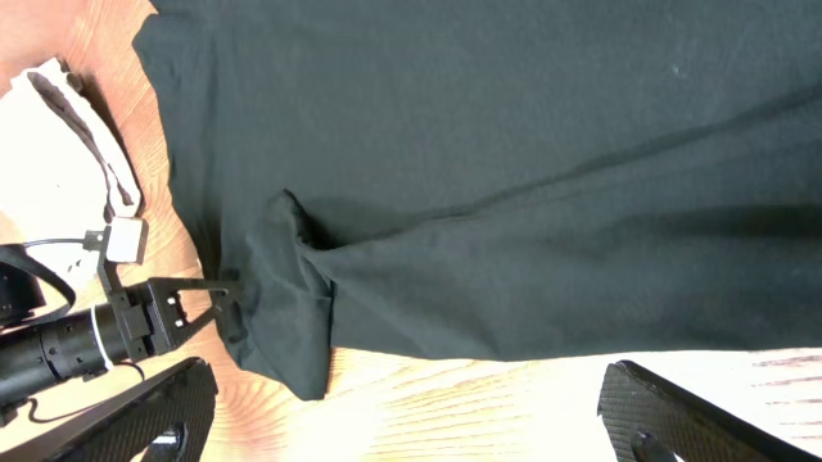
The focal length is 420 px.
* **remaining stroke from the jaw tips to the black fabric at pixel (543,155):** 17.1 centimetres
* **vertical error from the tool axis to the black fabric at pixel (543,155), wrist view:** 0.8 centimetres up
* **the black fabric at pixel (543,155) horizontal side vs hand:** Right
